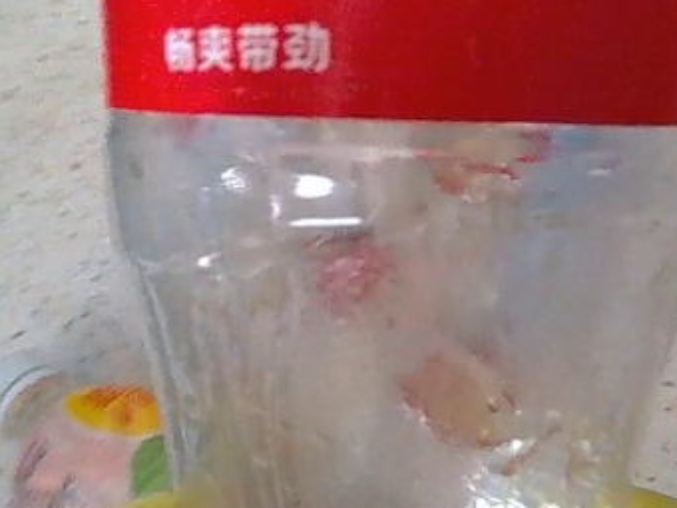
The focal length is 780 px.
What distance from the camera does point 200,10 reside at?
62 millimetres

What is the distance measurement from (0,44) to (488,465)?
1.295ft

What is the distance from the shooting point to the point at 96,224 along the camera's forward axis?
0.35 m

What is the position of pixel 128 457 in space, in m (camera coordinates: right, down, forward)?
(-0.068, 0.066, 0.258)

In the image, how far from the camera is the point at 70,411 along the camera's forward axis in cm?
27.0

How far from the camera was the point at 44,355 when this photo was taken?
350 mm

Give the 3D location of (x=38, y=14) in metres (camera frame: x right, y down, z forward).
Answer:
(-0.149, -0.119, 0.393)

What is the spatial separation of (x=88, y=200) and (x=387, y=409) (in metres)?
0.31

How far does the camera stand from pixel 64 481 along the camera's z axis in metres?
0.26

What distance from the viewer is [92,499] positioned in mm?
253

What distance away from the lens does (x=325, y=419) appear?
0.07 metres

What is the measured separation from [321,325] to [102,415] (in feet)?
0.72

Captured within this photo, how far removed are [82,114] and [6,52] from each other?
0.06 meters

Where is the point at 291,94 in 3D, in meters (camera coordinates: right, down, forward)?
(-0.004, -0.012, 0.060)

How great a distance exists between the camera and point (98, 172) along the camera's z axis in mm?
360

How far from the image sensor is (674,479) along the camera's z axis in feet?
0.84
